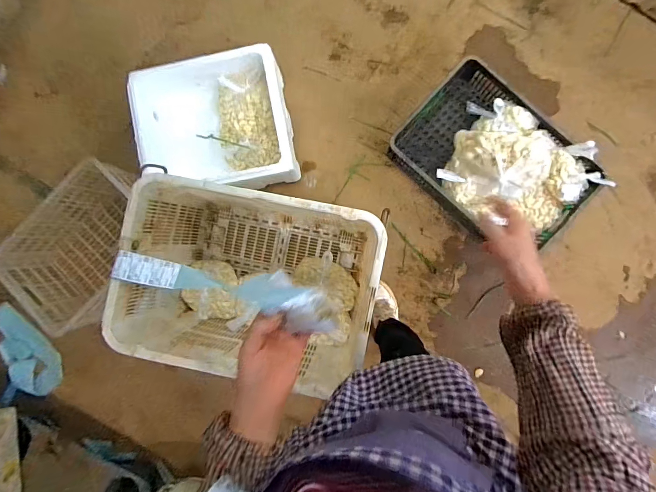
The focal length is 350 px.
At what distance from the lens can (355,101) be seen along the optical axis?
132.7 cm

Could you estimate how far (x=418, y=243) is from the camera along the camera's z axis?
1.267 metres

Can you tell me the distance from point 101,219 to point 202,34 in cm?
86.8

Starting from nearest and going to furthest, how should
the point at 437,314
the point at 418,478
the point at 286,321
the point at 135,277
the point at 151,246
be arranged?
the point at 418,478 < the point at 286,321 < the point at 135,277 < the point at 151,246 < the point at 437,314

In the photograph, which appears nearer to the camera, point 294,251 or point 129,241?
point 129,241

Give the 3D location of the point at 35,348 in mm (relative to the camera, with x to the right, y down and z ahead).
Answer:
(-1169, 406, 1481)

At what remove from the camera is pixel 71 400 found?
1.360m

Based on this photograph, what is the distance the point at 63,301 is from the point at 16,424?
0.424 m

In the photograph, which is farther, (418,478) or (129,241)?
(129,241)

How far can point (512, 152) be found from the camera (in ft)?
2.530

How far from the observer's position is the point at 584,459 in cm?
30.5

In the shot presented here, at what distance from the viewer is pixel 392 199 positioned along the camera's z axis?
128.7 cm

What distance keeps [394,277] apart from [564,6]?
1.181 meters

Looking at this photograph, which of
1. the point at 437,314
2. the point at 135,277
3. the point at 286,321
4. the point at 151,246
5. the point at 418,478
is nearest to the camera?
the point at 418,478

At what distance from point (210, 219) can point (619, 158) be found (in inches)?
61.32

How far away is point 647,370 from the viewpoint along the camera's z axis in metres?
1.191

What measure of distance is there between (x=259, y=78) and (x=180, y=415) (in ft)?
4.014

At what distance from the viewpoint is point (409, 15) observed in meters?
1.276

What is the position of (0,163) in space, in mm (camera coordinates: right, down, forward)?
(-1672, -428, 1842)

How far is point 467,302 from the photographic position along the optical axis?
1.236 m

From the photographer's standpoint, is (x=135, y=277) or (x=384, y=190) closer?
(x=135, y=277)

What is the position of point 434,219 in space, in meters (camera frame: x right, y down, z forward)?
(0.399, -0.100, 1.269)

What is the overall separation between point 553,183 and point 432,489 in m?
1.136
